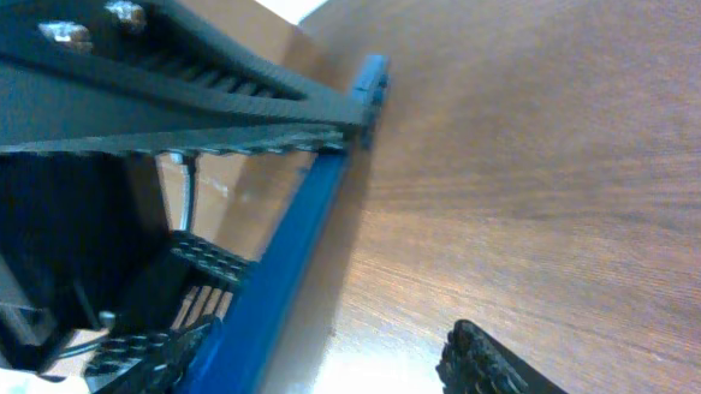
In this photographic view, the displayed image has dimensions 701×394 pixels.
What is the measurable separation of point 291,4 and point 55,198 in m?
0.84

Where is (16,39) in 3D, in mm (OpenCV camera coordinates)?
(-56, -27, 63)

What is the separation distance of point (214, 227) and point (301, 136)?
30.17 inches

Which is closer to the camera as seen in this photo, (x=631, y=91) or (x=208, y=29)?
(x=208, y=29)

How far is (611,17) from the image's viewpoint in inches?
10.81

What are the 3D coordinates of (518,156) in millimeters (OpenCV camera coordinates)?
(125, -30, 294)

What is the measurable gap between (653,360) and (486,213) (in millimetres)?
133

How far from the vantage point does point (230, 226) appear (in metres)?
0.75

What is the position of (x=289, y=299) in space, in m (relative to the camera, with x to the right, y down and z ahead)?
(-0.010, 0.016, 0.060)

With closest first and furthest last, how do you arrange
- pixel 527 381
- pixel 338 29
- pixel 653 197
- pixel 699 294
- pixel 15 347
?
pixel 527 381 < pixel 15 347 < pixel 699 294 < pixel 653 197 < pixel 338 29

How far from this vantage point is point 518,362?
0.07 meters

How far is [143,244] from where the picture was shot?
14.9 cm

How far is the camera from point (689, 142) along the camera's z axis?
21.3 cm

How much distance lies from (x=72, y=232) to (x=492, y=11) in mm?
390

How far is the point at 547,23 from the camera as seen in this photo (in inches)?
12.48

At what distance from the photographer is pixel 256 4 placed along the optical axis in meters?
0.86

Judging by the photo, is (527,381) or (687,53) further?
(687,53)

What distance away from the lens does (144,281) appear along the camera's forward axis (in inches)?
5.69

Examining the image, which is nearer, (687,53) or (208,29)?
(208,29)

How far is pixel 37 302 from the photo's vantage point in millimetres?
104

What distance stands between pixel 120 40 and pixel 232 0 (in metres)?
0.86

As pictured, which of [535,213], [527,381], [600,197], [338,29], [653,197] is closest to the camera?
[527,381]

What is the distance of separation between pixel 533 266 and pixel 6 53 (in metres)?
0.27
